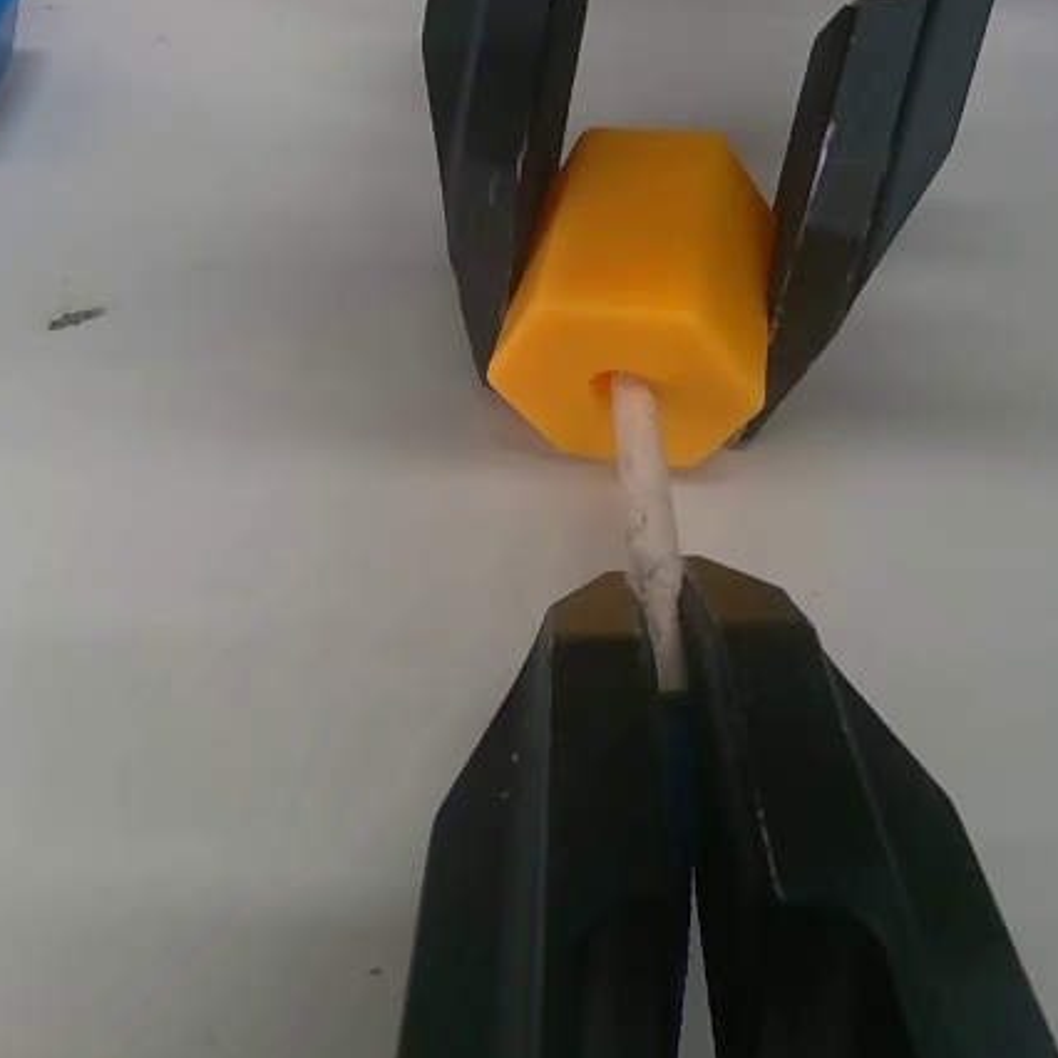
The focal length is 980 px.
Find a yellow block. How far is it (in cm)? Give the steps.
Pixel: (644, 284)
Edges: (522, 285), (767, 305)
Apparent size = sqrt((767 - 522)^2 + (305 - 285)^2) = 246 px
Real size: about 2.7 cm
Distance from the camera = focal length * real size / apparent size = 980 * 2.7 / 246 = 10.8 cm
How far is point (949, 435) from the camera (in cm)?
12.8
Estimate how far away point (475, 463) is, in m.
0.124
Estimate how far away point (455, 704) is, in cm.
10.7
